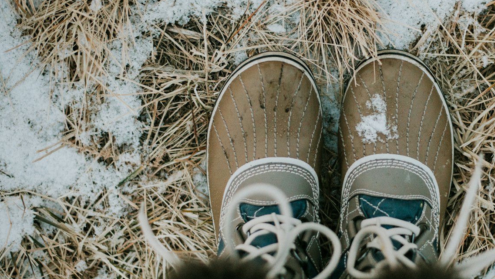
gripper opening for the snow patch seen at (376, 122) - 36 mm
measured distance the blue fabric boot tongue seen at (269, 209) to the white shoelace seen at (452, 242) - 170 mm
